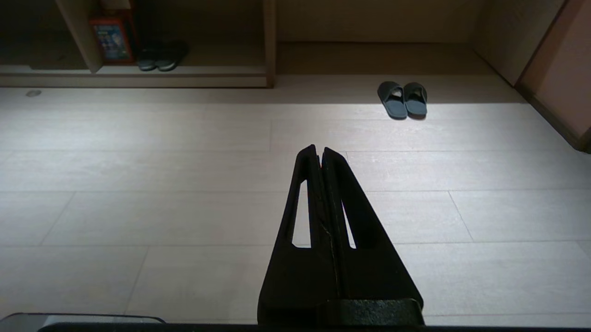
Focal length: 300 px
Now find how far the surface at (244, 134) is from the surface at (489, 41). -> 1.43 m
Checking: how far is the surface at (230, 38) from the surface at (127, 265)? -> 1.28 m
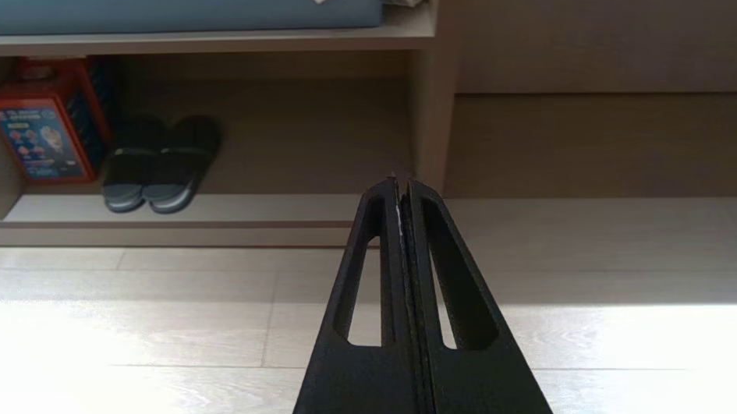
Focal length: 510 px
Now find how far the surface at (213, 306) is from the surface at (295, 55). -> 0.65 m
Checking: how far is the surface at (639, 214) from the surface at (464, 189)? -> 0.35 m
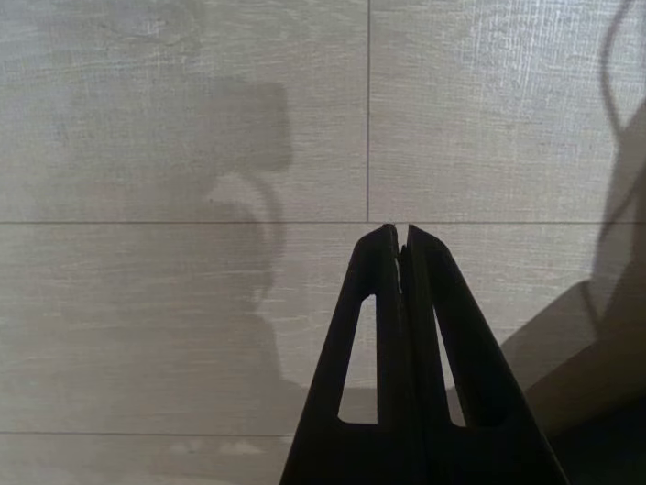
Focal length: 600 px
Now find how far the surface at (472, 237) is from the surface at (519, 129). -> 0.08 m
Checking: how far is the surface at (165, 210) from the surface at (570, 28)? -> 0.31 m
